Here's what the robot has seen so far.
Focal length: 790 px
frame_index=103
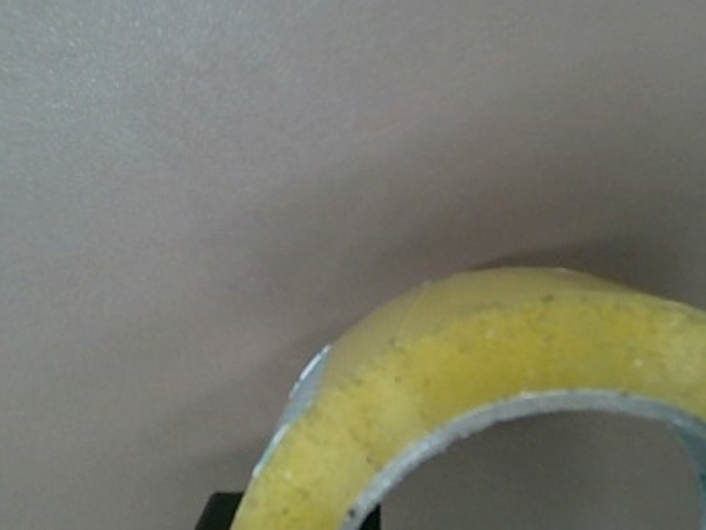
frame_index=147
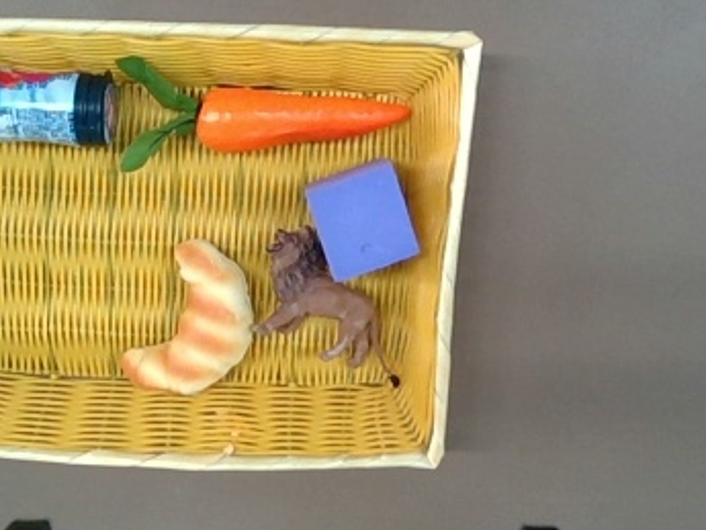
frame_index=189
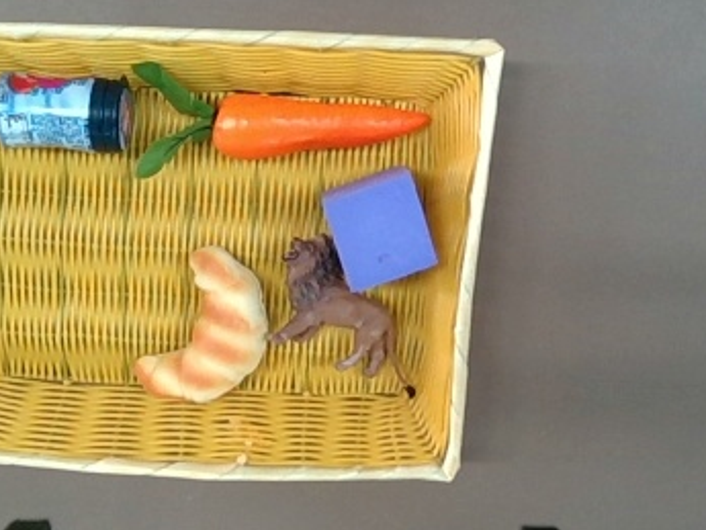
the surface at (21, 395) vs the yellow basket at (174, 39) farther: the surface at (21, 395)
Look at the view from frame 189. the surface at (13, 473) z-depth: 0.604 m
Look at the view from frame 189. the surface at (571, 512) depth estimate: 0.617 m
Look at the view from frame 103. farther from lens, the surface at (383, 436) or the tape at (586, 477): the tape at (586, 477)
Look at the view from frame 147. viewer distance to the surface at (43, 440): 0.544 m
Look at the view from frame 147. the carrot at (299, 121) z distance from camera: 0.523 m
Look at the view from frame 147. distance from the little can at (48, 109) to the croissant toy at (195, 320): 0.168 m
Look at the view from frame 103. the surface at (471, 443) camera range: 0.210 m
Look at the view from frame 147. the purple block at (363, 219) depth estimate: 0.508 m
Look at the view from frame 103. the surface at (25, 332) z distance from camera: 0.212 m
